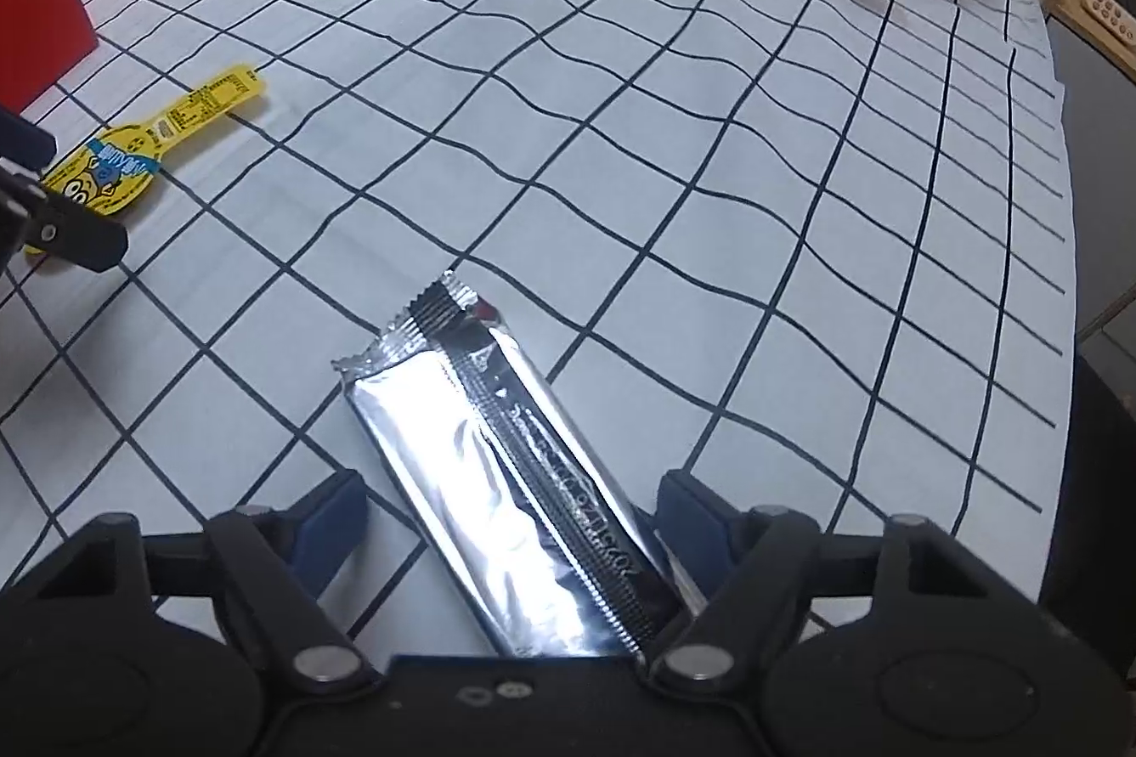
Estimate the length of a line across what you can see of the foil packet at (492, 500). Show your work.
Actual span ≈ 4.4 cm
Endpoints: (432, 543), (580, 439)
Span in pixels = √((580 - 432)² + (543 - 439)²) = 181 px
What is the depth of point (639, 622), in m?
0.131
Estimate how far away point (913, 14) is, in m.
0.315
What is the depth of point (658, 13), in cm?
28.0
